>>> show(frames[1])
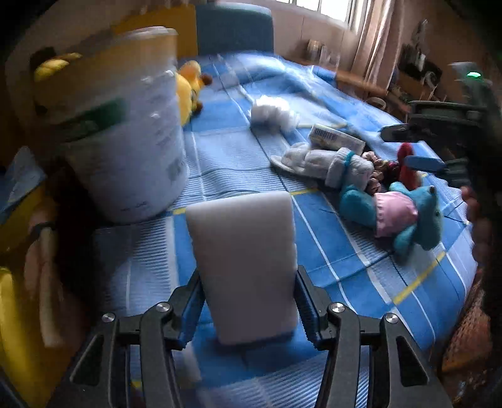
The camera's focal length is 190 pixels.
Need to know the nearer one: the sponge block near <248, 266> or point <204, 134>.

the sponge block near <248, 266>

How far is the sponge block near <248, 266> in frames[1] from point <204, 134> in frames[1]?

0.241 m

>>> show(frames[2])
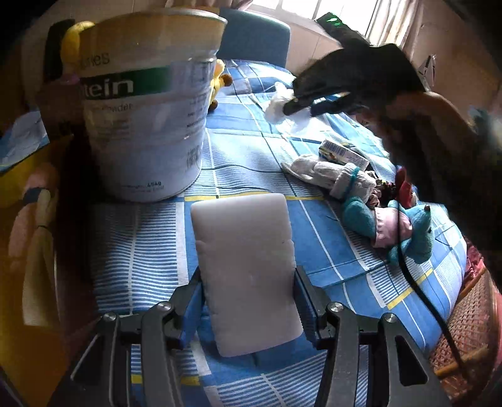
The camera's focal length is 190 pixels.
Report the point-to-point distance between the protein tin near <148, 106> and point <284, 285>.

0.144 m

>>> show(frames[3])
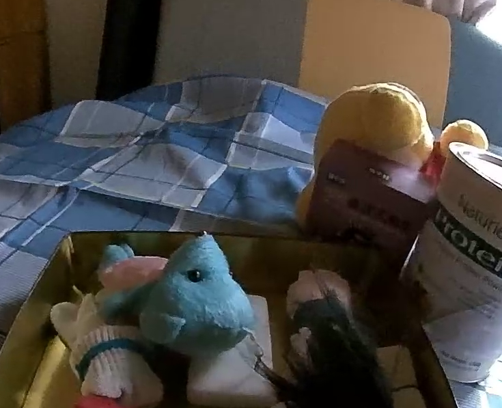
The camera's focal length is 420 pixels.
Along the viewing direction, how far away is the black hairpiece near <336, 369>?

0.193 m

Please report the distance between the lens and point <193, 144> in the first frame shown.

0.252 m

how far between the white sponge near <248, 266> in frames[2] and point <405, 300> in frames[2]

0.199 m

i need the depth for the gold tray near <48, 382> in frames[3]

0.245 m

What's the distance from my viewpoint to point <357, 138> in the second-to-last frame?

0.434 m

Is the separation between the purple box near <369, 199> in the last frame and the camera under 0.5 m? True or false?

true

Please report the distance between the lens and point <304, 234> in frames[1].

0.181 m

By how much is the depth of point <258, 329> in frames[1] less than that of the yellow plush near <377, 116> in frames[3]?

0.248 m

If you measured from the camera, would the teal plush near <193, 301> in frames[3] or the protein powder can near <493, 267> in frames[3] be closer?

the teal plush

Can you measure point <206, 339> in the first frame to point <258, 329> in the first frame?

0.040 m

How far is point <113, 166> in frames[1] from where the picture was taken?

0.118 m

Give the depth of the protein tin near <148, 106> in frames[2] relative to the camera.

0.100 m

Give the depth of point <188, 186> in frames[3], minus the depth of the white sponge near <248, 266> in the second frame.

0.445 m

